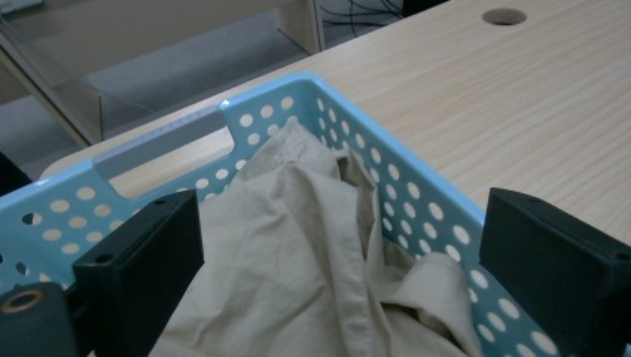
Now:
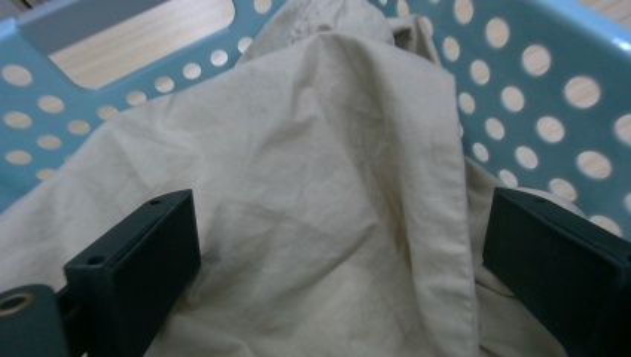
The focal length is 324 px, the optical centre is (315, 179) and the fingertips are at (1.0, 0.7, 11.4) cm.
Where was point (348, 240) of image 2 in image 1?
[306, 296]
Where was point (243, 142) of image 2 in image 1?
[240, 233]
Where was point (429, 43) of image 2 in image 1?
[362, 168]
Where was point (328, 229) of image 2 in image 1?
[293, 288]
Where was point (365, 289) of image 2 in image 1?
[317, 331]
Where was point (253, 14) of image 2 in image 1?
[247, 145]
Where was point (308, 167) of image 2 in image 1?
[282, 247]
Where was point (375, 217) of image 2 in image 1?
[324, 281]
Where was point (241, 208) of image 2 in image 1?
[237, 273]
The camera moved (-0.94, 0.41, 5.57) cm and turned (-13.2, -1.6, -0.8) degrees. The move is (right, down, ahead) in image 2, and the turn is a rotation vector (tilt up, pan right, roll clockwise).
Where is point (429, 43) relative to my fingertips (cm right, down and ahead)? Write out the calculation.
In image 1: (362, 168)
Lens distortion: small
With the camera's turn undone = (362, 168) rotated by (13.2, 1.6, 0.8) degrees = (374, 92)
Disparity in x = 374 - 429 = -55 px
Pixels from centre = 374 - 315 = 59 px
Depth = (focal length * move right - pixels from centre * move ahead) / disparity = (324 * (-0.94) - 59 * 5.57) / (-55) = (-304.56 - 328.63) / (-55) = -633.19 / (-55) = 11.5 cm
Right of the camera = (x - centre x) * depth / focal length = (429 - 315) * 11.5 / 324 = 4.0 cm
Down from the camera = (y - centre y) * depth / focal length = (43 - 179) * 11.5 / 324 = -4.8 cm
From the fingertips = (right, down, depth) - fingertips = (4.0, -4.8, 11.5) - (1.0, 0.7, 11.4) = (3.0, -5.5, 0.1) cm
Would the fingertips close on that exact spot? no
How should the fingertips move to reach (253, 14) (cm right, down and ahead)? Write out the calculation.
In image 1: (247, 145)
Lens distortion: small
With the camera's turn undone = (247, 145) rotated by (13.2, 1.6, 0.8) degrees = (254, 66)
Disparity in y = 66 - 14 = 52 px
Pixels from centre = 66 - 179 = -113 px
Depth = (focal length * move down - pixels from centre * move ahead) / disparity = (324 * 0.41 - (-113) * 5.57) / 52 = (132.84 - (-629.41)) / 52 = 762.25 / 52 = 14.7 cm
Right of the camera = (x - centre x) * depth / focal length = (253 - 315) * 14.7 / 324 = -2.8 cm
Down from the camera = (y - centre y) * depth / focal length = (14 - 179) * 14.7 / 324 = -7.5 cm
From the fingertips = (right, down, depth) - fingertips = (-2.8, -7.5, 14.7) - (1.0, 0.7, 11.4) = (-3.8, -8.2, 3.3) cm
Would the fingertips close on that exact spot? no
